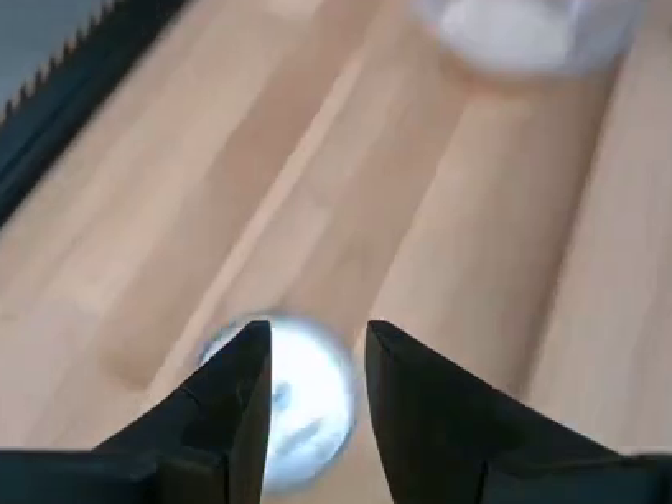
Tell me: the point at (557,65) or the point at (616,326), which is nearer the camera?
The point at (616,326), by the look of it.

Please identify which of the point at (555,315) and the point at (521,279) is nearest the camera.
The point at (555,315) is nearer the lens.

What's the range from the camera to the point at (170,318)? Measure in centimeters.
Looks like 31.6 centimeters.

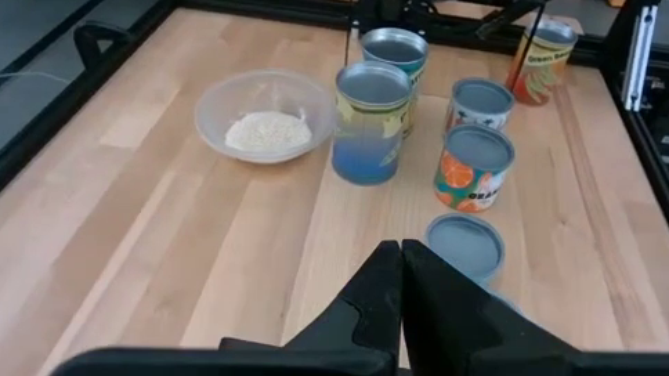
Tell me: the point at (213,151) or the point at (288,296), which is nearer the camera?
The point at (288,296), by the look of it.

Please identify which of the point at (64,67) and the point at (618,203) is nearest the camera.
The point at (618,203) is nearer the lens.

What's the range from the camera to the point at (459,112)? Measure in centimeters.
Looks like 45.0 centimeters.

